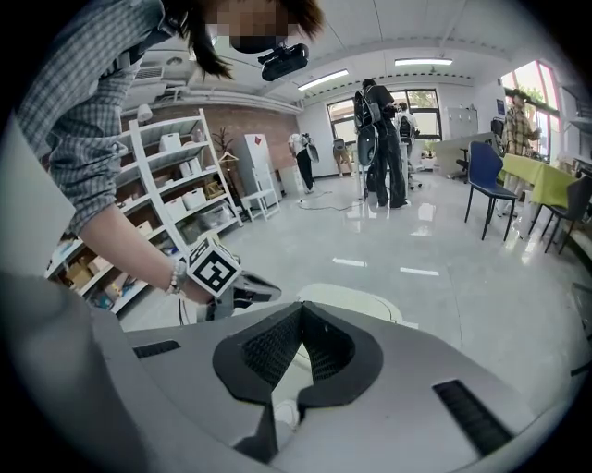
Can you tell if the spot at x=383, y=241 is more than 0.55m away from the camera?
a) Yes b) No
a)
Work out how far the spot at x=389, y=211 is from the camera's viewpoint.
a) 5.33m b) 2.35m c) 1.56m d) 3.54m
c)
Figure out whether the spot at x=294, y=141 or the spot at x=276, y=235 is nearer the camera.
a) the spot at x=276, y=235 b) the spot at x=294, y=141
a)
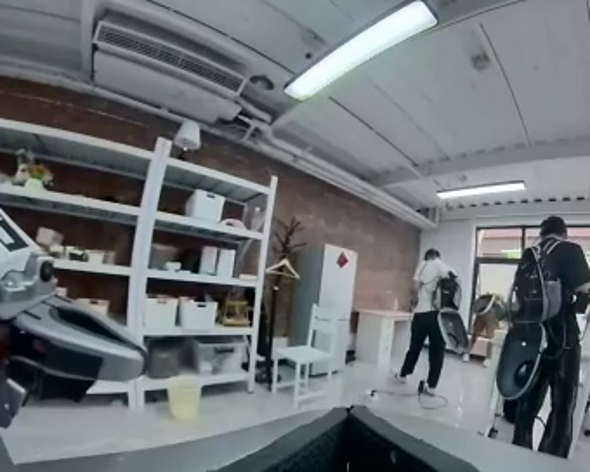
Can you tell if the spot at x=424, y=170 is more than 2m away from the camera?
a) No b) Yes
b)
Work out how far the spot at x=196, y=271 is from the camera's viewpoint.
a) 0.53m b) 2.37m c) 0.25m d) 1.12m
b)
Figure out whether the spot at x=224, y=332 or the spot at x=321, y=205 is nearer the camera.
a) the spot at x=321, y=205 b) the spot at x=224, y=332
b)
